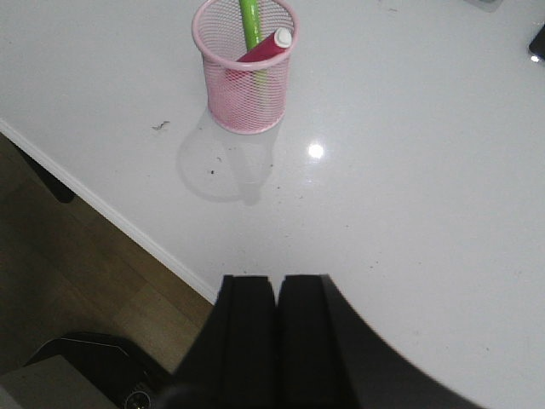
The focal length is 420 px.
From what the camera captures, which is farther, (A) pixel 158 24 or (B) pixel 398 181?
(A) pixel 158 24

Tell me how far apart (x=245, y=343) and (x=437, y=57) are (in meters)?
0.475

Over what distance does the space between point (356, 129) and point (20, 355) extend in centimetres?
107.0

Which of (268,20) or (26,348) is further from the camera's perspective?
(26,348)

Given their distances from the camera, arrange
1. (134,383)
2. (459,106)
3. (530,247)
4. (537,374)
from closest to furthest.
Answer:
1. (537,374)
2. (530,247)
3. (459,106)
4. (134,383)

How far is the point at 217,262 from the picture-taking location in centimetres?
36.2

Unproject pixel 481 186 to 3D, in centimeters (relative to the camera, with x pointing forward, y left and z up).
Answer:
(40.6, -20.3, 0.8)

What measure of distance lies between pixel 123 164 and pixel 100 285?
0.856 m

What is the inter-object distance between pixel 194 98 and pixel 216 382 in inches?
15.47

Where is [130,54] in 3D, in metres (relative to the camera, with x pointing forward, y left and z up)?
(0.461, 0.152, 0.152)

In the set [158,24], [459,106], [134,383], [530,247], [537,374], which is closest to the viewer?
[537,374]

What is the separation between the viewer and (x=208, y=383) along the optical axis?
75 mm

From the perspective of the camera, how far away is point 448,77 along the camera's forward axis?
1.525ft

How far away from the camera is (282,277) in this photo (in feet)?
1.180

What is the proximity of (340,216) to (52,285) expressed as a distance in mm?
1028

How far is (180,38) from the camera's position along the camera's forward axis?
47.5 cm

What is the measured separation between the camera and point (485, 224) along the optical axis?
15.28 inches

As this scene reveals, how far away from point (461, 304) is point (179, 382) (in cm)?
33.6

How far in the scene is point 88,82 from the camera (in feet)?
1.451

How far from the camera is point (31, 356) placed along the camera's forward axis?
3.489 ft

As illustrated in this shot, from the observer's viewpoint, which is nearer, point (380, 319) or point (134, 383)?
point (380, 319)

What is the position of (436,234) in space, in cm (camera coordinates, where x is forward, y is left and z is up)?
(38.2, -15.1, -3.6)

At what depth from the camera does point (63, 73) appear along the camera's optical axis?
44.6 cm
